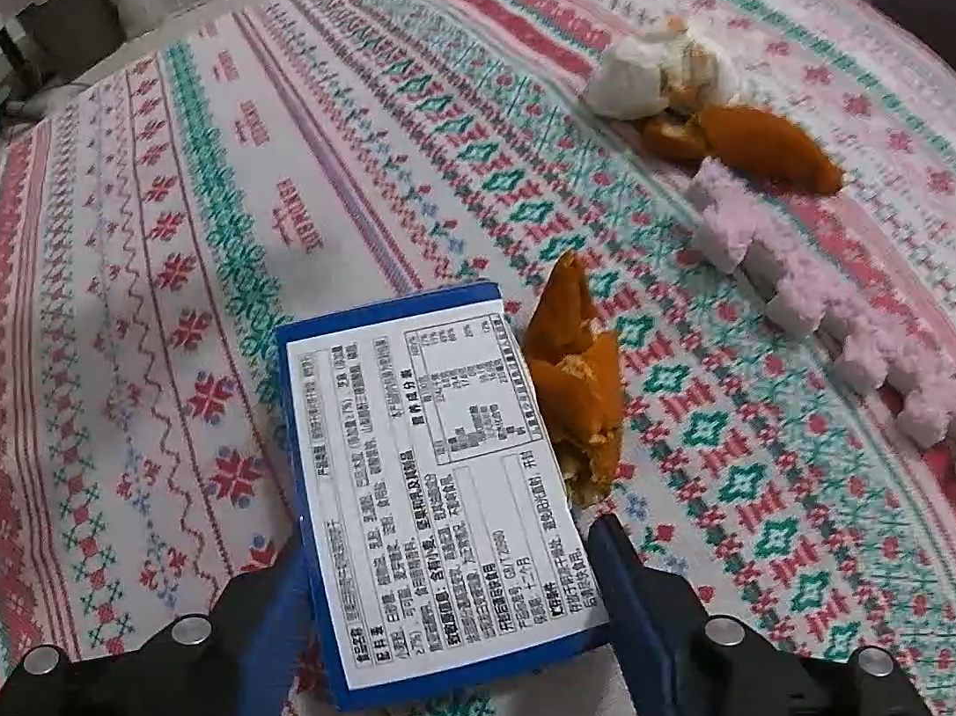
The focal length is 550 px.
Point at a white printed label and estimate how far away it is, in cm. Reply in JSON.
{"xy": [450, 550], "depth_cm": 10.6}
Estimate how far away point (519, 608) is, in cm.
10.1
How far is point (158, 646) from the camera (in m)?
0.068
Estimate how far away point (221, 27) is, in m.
0.256
